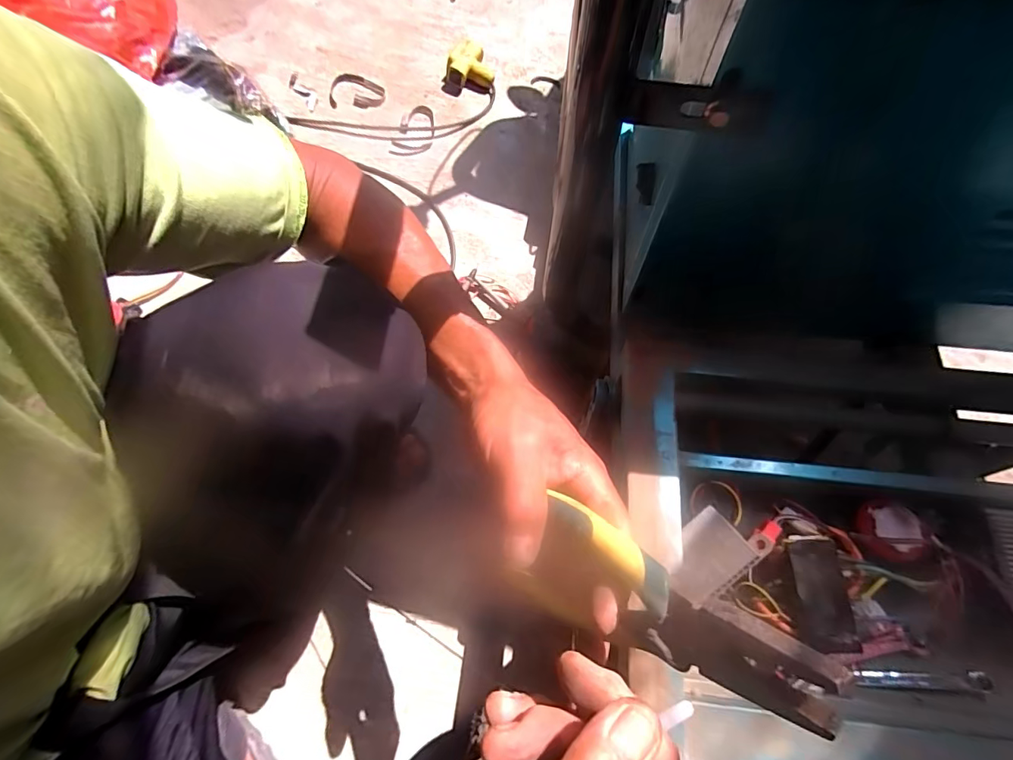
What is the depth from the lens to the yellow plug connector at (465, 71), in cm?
91.9
